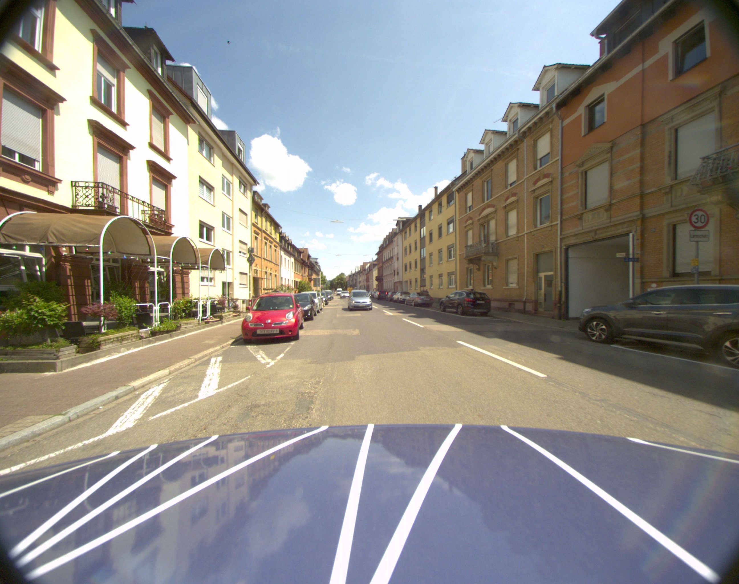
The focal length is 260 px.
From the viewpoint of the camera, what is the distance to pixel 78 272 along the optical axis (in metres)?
8.45

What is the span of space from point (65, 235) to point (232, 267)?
587 inches

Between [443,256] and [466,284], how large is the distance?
608 centimetres

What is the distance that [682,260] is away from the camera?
881 centimetres

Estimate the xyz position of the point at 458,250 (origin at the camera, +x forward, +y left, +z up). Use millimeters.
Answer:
(24723, -8282, 4256)

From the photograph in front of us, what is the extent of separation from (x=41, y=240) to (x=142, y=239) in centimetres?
201

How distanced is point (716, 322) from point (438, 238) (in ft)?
82.7

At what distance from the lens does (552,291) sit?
15026 millimetres

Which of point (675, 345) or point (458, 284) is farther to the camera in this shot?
point (458, 284)

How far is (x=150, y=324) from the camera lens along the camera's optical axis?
881cm

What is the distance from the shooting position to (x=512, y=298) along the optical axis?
17.1 meters

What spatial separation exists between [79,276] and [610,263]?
22.2 metres

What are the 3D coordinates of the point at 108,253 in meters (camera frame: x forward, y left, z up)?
(8.04, 8.13, 1.27)

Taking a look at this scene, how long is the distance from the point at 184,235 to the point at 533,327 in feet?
60.1

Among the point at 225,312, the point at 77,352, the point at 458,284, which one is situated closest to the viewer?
the point at 77,352

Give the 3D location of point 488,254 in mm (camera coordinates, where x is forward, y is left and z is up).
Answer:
(18210, -8278, 2836)

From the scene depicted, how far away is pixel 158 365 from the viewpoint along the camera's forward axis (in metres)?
5.91

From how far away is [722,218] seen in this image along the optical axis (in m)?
7.78

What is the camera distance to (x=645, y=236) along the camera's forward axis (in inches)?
381

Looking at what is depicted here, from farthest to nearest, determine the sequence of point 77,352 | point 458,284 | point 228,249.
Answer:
point 458,284 > point 228,249 > point 77,352

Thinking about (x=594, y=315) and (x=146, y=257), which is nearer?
(x=594, y=315)

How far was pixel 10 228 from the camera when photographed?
248 inches

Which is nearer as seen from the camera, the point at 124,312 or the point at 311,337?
the point at 124,312
